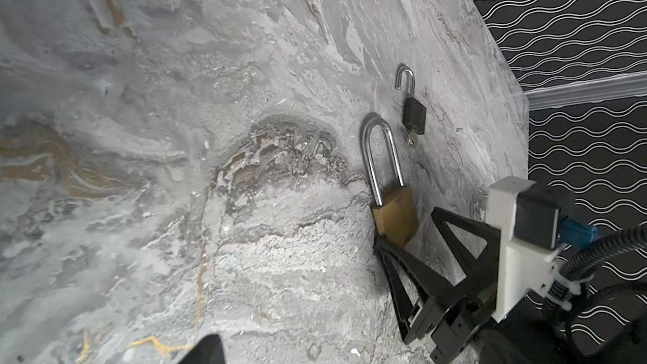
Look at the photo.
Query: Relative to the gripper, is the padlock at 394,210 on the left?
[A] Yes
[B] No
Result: B
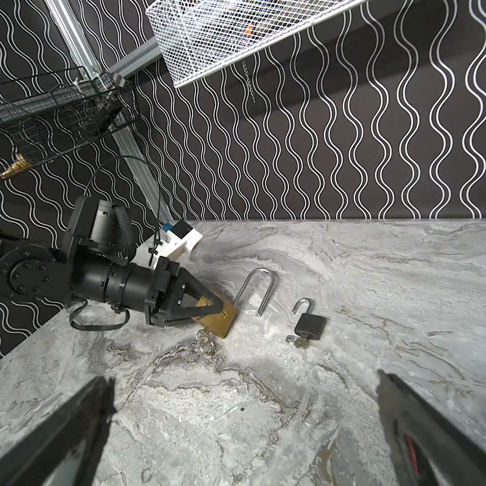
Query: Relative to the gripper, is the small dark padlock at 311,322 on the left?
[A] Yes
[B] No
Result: B
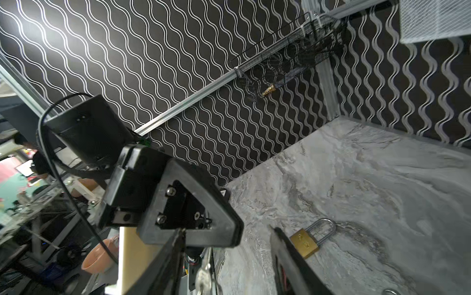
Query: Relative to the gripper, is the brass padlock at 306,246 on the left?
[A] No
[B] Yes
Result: A
